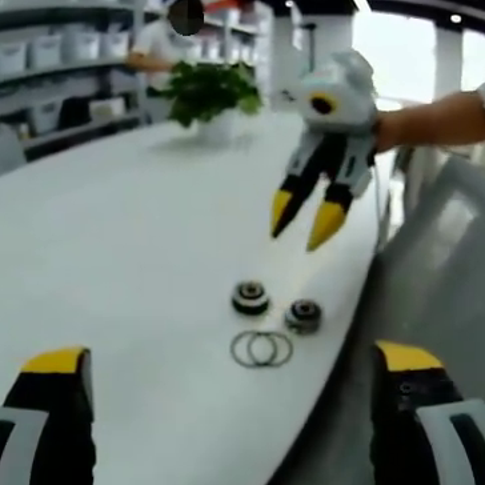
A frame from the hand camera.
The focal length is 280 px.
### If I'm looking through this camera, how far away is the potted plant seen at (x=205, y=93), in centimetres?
85.2

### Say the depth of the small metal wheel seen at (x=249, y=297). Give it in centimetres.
29.5

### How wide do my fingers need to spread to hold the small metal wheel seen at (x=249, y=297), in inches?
1.5

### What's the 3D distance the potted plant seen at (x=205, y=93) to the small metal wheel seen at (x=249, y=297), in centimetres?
74.4

